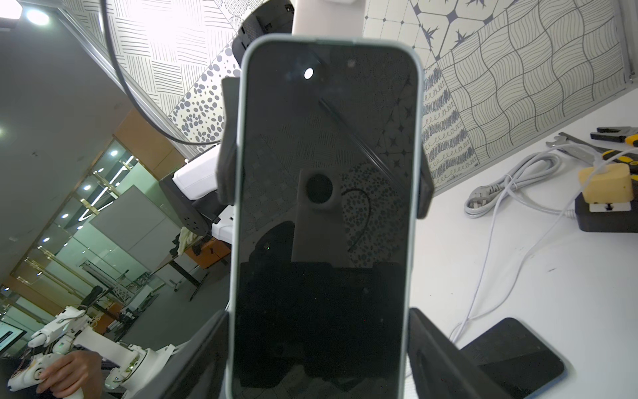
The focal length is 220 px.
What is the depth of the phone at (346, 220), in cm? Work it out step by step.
Physical size ≈ 6.7 cm
Opposite edges: (235, 214), (414, 224)
Apparent size = √((414 - 235)² + (224 - 214)²) = 179 px
Depth = focal length × physical size / apparent size = 220 × 6.7 / 179 = 8.2 cm
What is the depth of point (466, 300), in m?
0.36
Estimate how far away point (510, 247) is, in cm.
37.9
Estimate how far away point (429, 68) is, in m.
0.54
